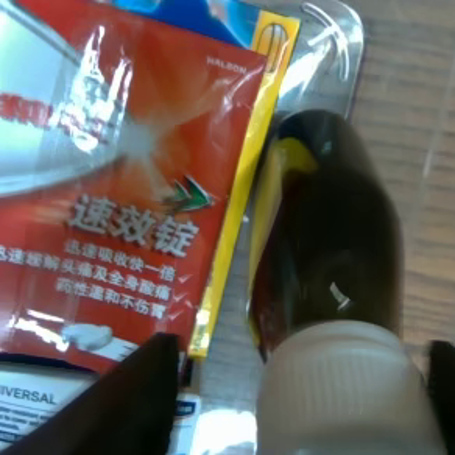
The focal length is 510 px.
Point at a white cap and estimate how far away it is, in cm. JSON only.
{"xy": [342, 398], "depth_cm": 7.1}
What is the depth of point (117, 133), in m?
0.118
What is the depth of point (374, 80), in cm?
19.6
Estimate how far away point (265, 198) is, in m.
0.123
